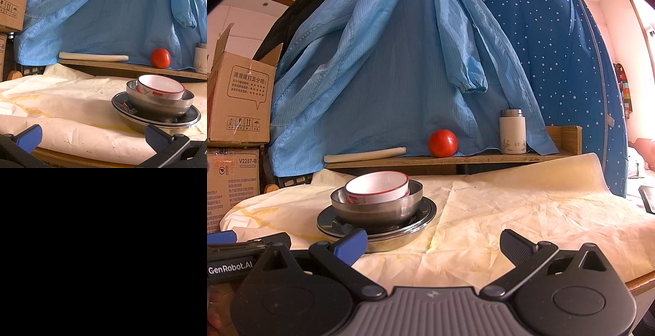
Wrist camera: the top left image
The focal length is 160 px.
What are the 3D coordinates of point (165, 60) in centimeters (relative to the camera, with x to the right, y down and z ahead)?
(19.6, -7.4, 47.1)

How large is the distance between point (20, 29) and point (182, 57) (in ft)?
1.732

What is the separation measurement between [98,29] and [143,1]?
0.193m

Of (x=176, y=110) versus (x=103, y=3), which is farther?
(x=103, y=3)

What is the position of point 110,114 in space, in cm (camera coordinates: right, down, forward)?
(1.1, 5.2, 27.0)

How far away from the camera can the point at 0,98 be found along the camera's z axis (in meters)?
0.223

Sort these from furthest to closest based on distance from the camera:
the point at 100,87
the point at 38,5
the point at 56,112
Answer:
the point at 100,87, the point at 38,5, the point at 56,112

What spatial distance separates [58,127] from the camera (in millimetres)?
183

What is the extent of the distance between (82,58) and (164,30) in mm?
292

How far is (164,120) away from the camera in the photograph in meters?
0.224

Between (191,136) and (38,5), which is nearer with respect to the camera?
(191,136)

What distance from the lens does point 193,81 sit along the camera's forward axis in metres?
0.493

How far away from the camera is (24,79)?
1.116 feet

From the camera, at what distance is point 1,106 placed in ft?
0.678

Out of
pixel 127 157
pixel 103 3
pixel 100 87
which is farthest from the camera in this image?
pixel 103 3

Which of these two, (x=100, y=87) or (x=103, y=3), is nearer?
(x=100, y=87)

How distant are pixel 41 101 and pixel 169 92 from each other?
0.221 m

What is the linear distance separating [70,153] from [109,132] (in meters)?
0.056

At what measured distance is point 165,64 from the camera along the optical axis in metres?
0.474

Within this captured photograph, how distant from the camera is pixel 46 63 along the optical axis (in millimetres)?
459

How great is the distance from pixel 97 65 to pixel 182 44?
1.073 ft

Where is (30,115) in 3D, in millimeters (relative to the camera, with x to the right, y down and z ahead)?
(-111, 48, 222)

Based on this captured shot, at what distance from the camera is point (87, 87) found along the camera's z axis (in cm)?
44.2
